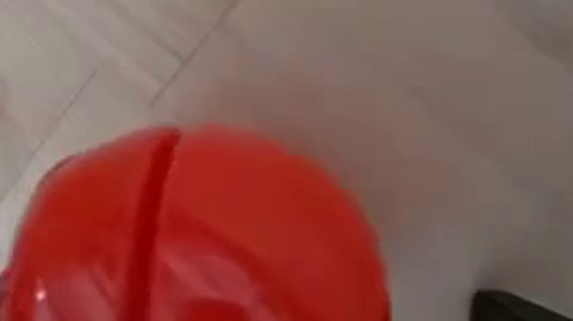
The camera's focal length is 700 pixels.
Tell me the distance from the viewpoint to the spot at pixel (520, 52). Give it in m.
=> Approximately 0.101 m.
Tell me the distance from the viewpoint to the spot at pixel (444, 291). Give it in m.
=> Approximately 0.117 m.
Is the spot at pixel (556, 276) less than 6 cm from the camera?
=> No.
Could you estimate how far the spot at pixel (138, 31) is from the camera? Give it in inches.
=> Approximately 4.3 in.
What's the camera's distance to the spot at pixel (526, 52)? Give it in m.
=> Approximately 0.101 m.
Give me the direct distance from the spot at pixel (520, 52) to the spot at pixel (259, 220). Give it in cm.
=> Approximately 4.5 cm.
